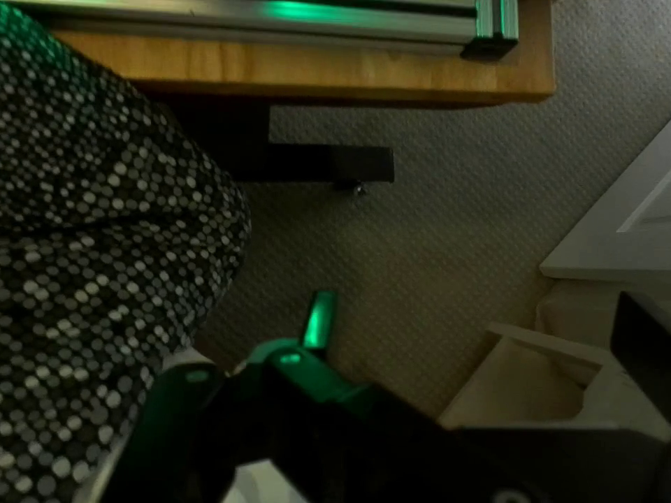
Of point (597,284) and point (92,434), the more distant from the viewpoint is point (597,284).
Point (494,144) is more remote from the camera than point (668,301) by 33.4 cm.
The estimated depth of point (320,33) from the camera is 41.2 cm.
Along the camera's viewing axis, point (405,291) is 122.5 cm out.
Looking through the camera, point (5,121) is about 34.4 cm away.
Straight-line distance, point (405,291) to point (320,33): 87.6 cm.
